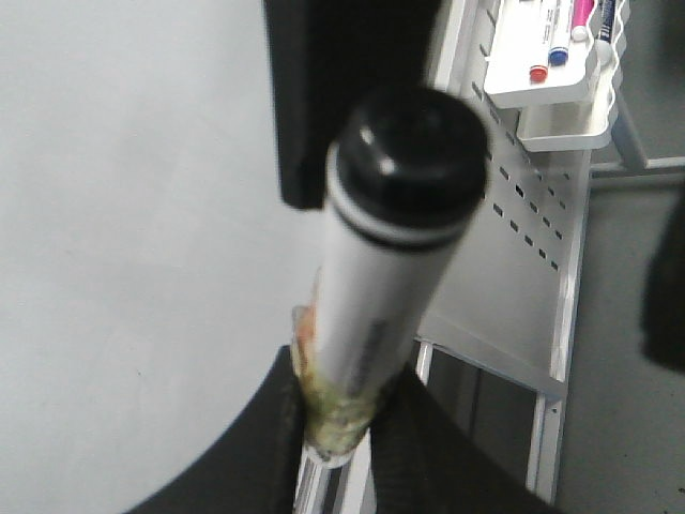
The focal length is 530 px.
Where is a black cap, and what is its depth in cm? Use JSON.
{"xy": [412, 145], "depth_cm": 4.9}
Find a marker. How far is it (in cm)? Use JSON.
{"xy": [558, 47], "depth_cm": 46.4}
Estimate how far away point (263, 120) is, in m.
0.274
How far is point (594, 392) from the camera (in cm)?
88.8
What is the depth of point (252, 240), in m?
0.268
